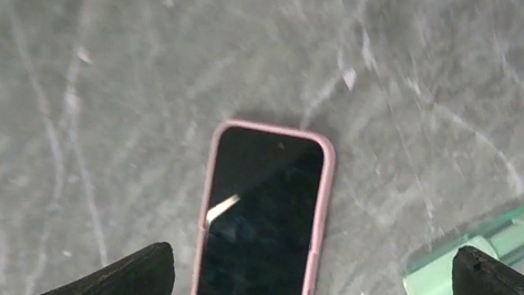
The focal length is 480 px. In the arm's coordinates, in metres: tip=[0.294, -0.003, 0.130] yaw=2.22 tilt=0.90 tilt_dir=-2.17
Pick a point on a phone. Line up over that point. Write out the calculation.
Phone: at (271, 162)
Spot straight below the gripper: (404, 220)
Offset right in the picture ≈ -0.074 m
Offset up in the picture ≈ 0.032 m
Picture right, in the arm's axes = (cos(yaw), sin(yaw)) = (cos(2.22), sin(2.22)) = (-0.605, 0.797)
Picture up, in the arm's axes = (-sin(yaw), cos(yaw)) = (-0.797, -0.605)
Move = offset right · picture right + offset up · picture up = -0.074 · (-0.605, 0.797) + 0.032 · (-0.797, -0.605) = (0.019, -0.078) m
Goal = tip + move = (0.294, -0.003) + (0.019, -0.078) = (0.313, -0.081) m
Length of the move = √(0.019² + (-0.078)²) = 0.080 m
Lined up before the move (within 0.02 m)? 0.080 ≥ 0.02, so no
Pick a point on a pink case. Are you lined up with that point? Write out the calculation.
Pink case: at (265, 128)
Spot straight below the gripper: (404, 220)
Offset right in the picture ≈ -0.078 m
Offset up in the picture ≈ 0.051 m
Picture right, in the arm's axes = (cos(yaw), sin(yaw)) = (cos(2.22), sin(2.22)) = (-0.605, 0.797)
Picture up, in the arm's axes = (-sin(yaw), cos(yaw)) = (-0.797, -0.605)
Move = offset right · picture right + offset up · picture up = -0.078 · (-0.605, 0.797) + 0.051 · (-0.797, -0.605) = (0.007, -0.093) m
Goal = tip + move = (0.294, -0.003) + (0.007, -0.093) = (0.301, -0.096) m
Length of the move = √(0.007² + (-0.093)²) = 0.093 m
Lined up (within 0.02 m)? 0.093 ≥ 0.02, so no
